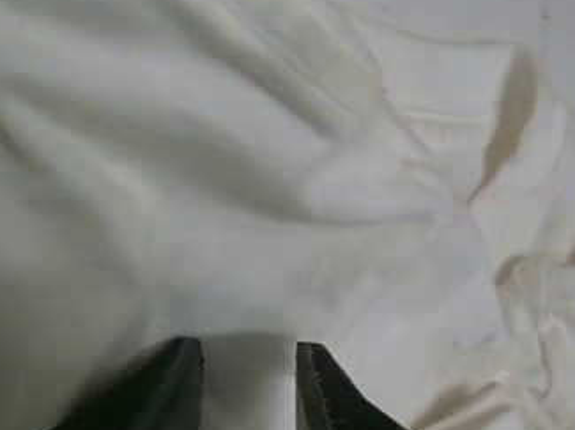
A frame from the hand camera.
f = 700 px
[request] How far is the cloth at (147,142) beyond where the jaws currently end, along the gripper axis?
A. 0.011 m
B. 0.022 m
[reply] B
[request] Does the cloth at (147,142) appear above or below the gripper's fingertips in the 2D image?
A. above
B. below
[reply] A
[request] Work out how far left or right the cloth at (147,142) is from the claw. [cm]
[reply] Left: 1.8 cm.
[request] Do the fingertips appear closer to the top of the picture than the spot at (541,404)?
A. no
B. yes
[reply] B
